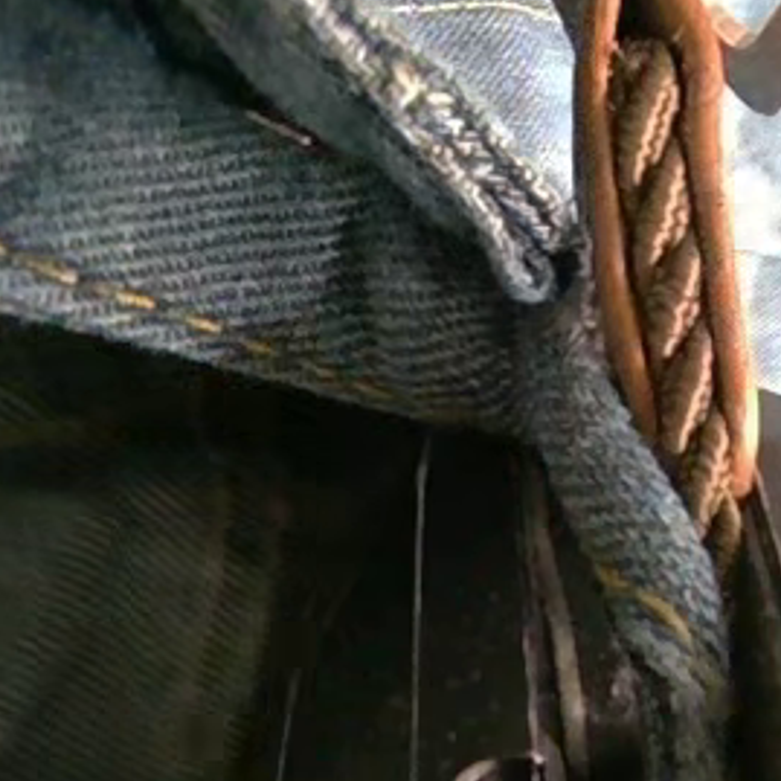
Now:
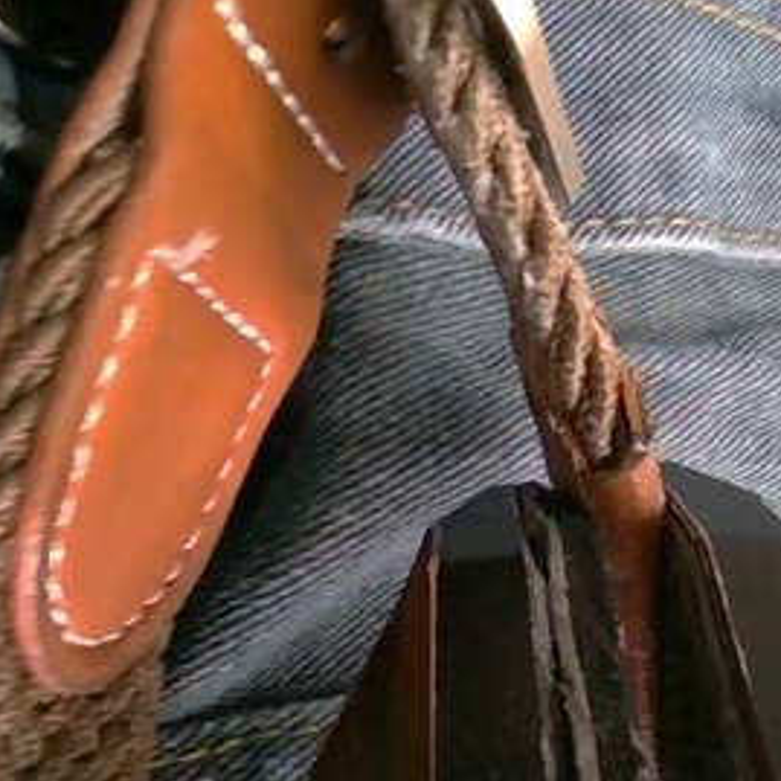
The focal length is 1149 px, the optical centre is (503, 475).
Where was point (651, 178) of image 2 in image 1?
hidden
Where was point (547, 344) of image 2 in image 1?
moved
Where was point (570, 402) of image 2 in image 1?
moved
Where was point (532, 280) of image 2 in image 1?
moved
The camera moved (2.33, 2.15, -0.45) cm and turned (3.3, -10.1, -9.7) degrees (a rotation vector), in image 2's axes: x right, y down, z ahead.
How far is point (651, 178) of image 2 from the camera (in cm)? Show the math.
Same point in image 1: hidden, so can't triangulate
Depth ≈ 15.1 cm
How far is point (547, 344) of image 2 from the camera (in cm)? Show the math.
Same point in image 1: it moved, so can't triangulate
Depth ≈ 8.3 cm
